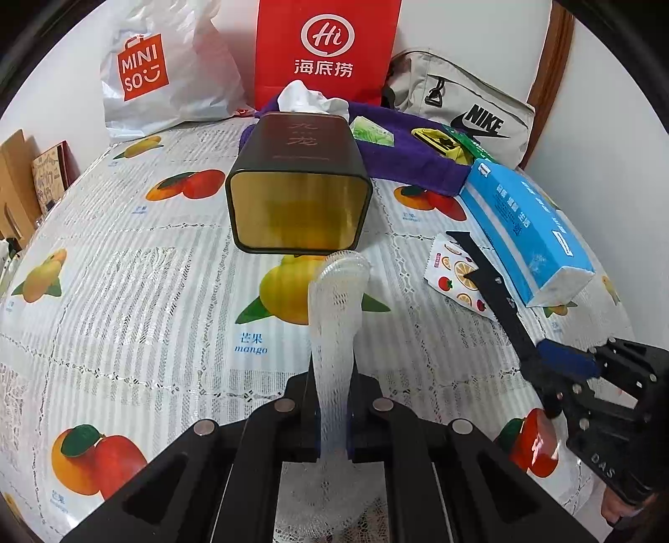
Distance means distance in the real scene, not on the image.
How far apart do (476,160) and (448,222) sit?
8.7cm

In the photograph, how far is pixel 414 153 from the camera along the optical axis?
0.742 ft

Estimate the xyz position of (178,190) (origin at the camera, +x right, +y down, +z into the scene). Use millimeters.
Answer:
(-144, -95, 199)

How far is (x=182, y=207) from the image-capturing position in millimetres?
185

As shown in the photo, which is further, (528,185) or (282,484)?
(528,185)

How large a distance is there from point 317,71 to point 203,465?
485 millimetres

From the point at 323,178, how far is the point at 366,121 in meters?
0.193

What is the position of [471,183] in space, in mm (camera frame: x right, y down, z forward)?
(156, -119, 236)

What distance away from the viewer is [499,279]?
18.5 centimetres

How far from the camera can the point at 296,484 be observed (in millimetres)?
89

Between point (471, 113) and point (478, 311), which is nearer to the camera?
point (478, 311)

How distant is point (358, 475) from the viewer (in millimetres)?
94

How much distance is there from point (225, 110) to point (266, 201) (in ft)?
1.048

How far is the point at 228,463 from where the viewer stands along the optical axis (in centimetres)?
6.3

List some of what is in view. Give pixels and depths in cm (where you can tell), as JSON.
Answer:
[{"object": "red paper bag", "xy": [326, 50]}, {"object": "white mesh strip", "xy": [339, 293]}, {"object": "dark tin", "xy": [299, 180], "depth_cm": 12.5}, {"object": "purple towel", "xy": [414, 155], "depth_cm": 22.6}, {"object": "white Miniso bag", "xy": [159, 71]}, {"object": "fruit-patterned cloth", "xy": [126, 272], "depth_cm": 13.9}]

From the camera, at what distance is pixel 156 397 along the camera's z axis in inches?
3.91

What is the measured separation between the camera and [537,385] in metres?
0.125

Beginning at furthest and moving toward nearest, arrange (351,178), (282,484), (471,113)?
1. (471,113)
2. (351,178)
3. (282,484)
